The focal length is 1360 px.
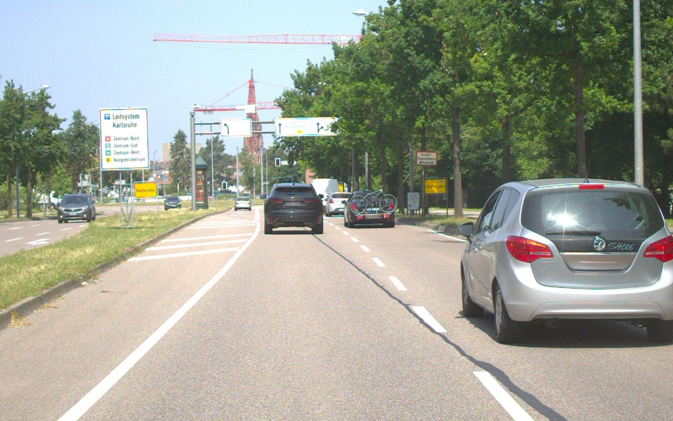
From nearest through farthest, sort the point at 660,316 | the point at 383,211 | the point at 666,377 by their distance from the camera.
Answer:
the point at 666,377, the point at 660,316, the point at 383,211

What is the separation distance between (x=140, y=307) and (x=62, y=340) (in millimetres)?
3683

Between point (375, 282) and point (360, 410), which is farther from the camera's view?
point (375, 282)

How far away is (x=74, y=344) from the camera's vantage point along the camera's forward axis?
42.4 feet

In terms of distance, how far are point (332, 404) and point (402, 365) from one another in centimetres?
212

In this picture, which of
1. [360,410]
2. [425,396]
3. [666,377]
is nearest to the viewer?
[360,410]

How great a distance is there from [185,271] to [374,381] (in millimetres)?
13630

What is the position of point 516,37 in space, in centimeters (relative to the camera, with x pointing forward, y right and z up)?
(3501, 462, 443)

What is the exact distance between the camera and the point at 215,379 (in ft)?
35.1

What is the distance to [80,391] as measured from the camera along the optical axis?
10032 mm

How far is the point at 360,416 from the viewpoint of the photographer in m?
9.04

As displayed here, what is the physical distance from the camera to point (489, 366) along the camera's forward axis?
11589 millimetres

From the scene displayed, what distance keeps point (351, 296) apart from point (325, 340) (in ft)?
17.1

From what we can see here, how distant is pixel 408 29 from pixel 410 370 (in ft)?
135

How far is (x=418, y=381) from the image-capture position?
10.7 meters

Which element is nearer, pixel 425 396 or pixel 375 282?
pixel 425 396

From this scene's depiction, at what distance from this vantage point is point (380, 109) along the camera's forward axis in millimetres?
73368

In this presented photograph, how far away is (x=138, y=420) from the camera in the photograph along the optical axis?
345 inches

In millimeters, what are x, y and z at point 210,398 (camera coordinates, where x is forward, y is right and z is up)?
(9801, -911, -1343)

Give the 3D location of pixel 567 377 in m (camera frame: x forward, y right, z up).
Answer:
(10.86, 1.84, -1.32)

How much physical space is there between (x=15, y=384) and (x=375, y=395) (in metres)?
2.80

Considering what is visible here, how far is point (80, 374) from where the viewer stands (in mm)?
10977

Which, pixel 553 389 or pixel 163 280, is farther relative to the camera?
pixel 163 280
